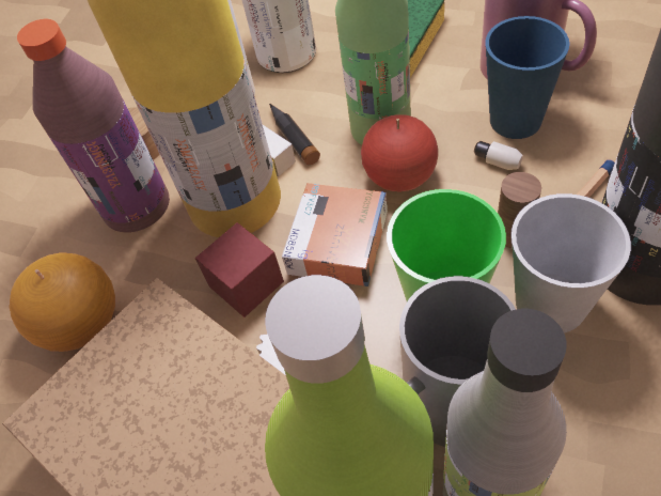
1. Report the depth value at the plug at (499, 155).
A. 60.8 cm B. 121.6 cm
A
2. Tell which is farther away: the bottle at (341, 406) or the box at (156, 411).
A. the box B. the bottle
A
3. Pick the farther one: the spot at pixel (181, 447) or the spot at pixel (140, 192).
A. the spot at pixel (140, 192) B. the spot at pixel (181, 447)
A
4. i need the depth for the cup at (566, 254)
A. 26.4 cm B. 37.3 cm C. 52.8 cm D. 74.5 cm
C
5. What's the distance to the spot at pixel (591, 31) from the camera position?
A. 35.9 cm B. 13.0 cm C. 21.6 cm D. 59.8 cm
D
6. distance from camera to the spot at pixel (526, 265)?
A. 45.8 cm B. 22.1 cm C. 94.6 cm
A
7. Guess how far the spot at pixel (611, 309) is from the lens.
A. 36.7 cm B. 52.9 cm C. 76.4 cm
B
